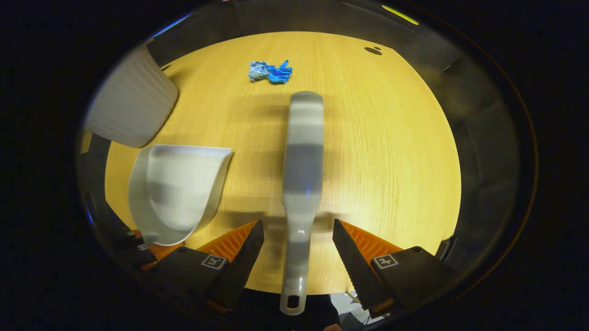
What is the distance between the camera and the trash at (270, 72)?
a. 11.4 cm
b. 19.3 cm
b. 19.3 cm
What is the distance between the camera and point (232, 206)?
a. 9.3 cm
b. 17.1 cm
b. 17.1 cm
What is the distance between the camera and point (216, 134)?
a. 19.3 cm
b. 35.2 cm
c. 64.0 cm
a. 19.3 cm
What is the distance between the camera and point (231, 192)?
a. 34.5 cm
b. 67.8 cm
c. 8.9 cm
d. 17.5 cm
d. 17.5 cm
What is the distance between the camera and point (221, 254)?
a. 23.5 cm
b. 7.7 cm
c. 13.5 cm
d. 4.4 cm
b. 7.7 cm
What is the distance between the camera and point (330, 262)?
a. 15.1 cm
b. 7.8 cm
a. 15.1 cm
